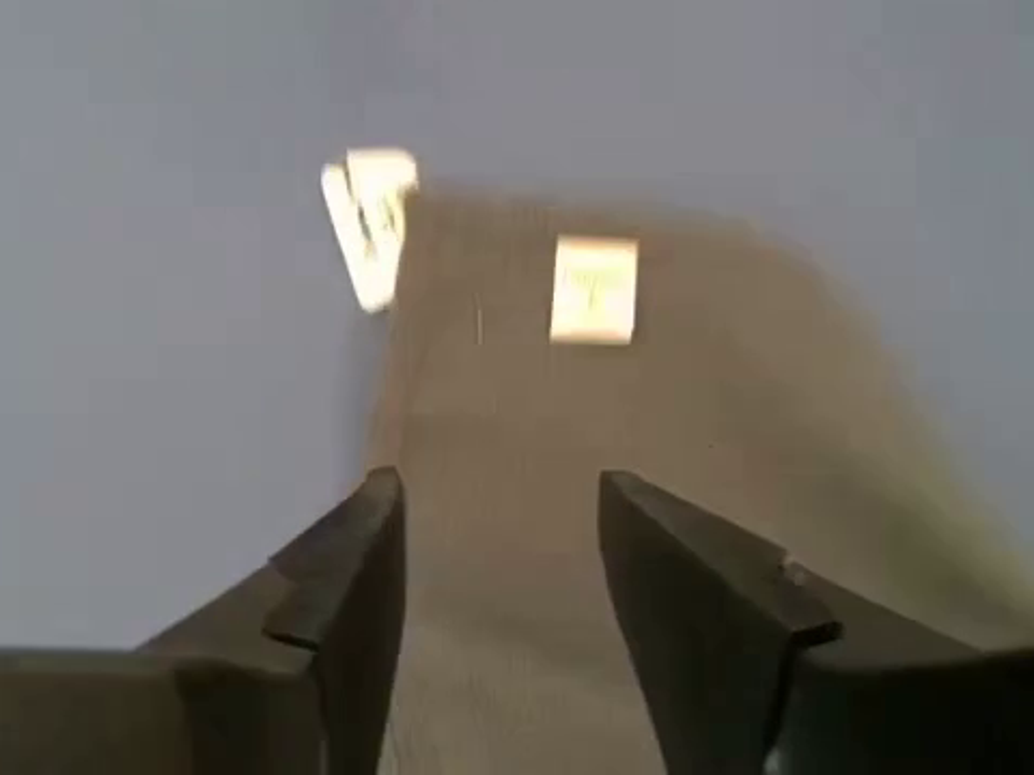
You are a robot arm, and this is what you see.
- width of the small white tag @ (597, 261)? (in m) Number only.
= 0.024
